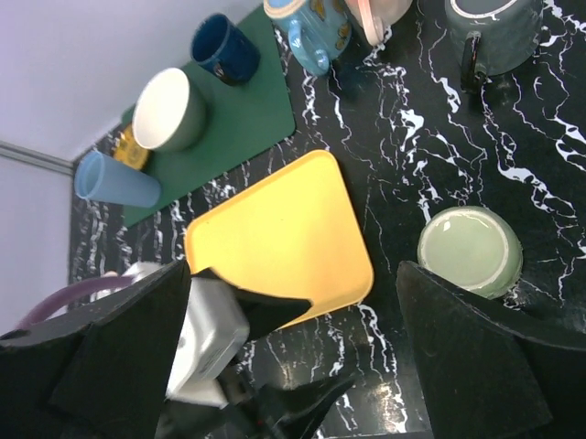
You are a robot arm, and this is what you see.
<question>the blue mug at (222, 49), width
Tell me briefly.</question>
<answer>It measures about 0.115 m.</answer>
<question>Identify whichever of the orange tray and the dark grey mug at (495, 34) lies farther from the camera. Tell me briefly.</question>
<answer>Looks like the orange tray.</answer>
<question>Tell me how far it is between the orange tray at (286, 238) and the dark grey mug at (495, 34). Tell me briefly.</question>
<answer>Roughly 0.342 m.</answer>
